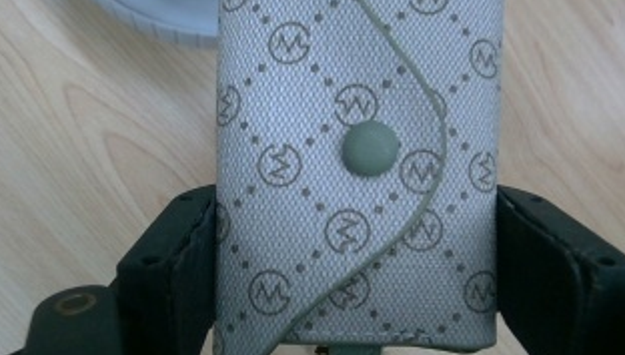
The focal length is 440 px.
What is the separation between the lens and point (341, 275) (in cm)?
8.3

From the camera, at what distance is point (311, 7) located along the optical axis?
8.4 cm

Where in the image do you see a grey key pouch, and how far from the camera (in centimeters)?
(357, 115), 8.4 centimeters

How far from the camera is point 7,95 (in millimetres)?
195

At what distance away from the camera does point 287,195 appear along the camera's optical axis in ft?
0.274

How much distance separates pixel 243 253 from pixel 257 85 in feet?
0.107

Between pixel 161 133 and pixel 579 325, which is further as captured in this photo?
pixel 161 133

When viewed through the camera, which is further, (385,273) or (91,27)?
(91,27)

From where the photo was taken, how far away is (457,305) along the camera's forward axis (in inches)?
3.34

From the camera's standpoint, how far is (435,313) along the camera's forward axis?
84 mm

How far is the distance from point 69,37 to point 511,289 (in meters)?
0.212

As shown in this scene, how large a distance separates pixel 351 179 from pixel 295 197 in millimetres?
11

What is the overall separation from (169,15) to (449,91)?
0.524 ft

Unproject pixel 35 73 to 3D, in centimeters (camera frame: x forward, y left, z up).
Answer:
(19.9, 12.6, 4.7)

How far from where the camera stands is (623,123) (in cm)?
27.3

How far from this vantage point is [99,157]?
0.663ft

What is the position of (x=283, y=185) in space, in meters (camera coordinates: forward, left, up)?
(0.083, 0.005, -0.002)
